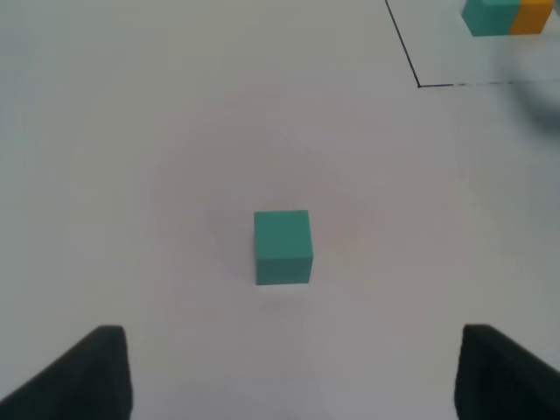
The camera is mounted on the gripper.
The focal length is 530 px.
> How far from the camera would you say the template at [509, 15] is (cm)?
51.9 cm
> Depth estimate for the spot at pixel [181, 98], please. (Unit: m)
0.464 m
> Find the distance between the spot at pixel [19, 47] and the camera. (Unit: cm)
50.1 cm
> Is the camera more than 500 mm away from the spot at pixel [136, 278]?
no
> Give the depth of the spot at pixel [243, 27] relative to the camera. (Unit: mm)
525 mm
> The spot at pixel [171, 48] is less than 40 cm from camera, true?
no
